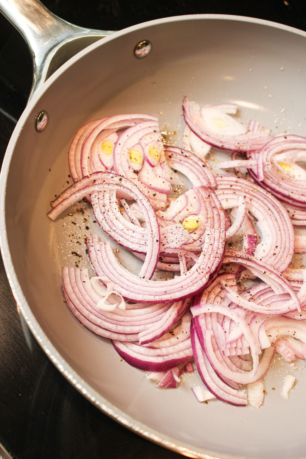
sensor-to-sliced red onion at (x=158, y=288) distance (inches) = 8.0
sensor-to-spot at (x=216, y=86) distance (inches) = 10.6
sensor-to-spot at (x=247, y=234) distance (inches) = 9.2
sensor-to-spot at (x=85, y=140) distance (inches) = 9.2
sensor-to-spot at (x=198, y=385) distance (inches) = 7.9
